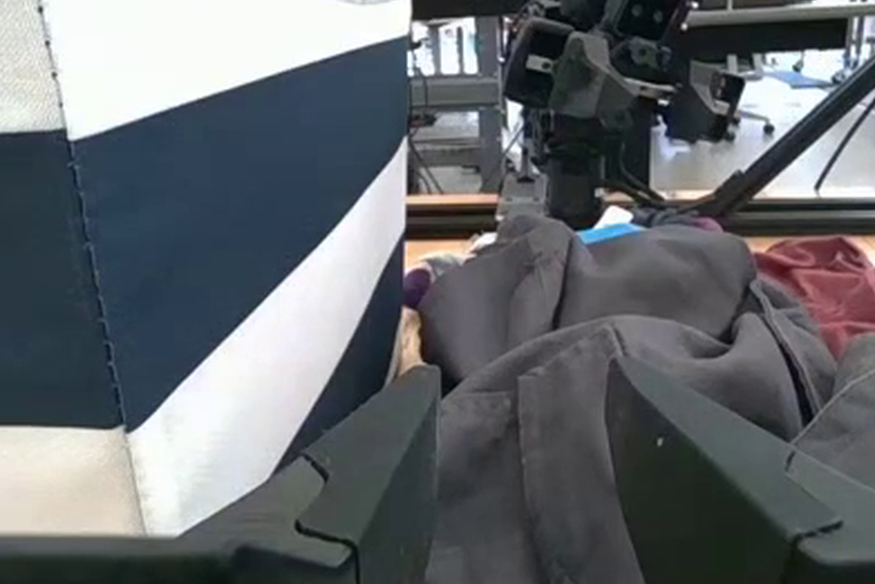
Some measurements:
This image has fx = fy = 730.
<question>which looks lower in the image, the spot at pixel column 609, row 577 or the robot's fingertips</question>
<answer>The spot at pixel column 609, row 577</answer>
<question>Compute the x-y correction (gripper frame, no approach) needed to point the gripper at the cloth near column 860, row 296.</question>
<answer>Right by 22.8 centimeters, down by 11.1 centimeters</answer>
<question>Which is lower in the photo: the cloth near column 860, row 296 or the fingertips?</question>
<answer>The fingertips</answer>
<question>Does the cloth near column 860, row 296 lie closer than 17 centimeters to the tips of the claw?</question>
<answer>Nope</answer>
